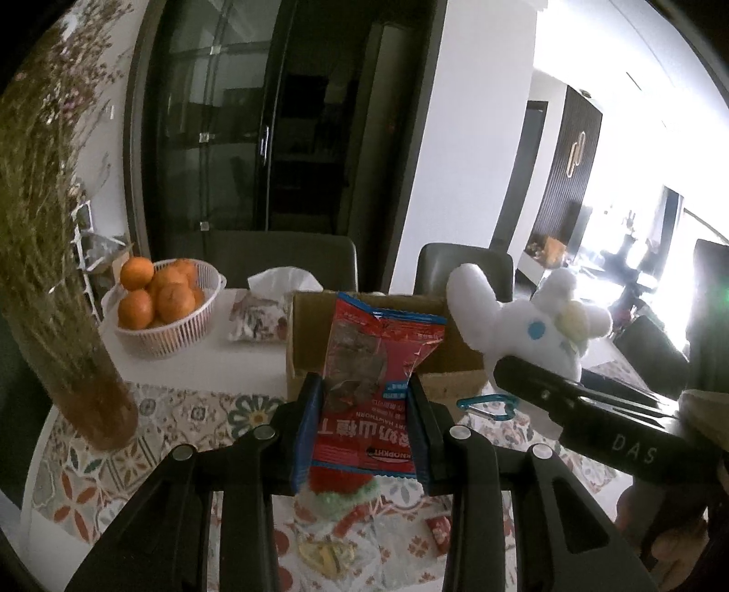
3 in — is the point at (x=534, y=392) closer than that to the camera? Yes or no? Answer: No
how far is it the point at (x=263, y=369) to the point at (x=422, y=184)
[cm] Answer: 124.8 cm
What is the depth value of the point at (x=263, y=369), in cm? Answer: 43.2 cm
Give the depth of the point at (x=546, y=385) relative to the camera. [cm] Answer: 10.7 cm
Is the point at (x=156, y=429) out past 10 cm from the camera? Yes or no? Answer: Yes
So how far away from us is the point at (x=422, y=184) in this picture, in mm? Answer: 1316 mm
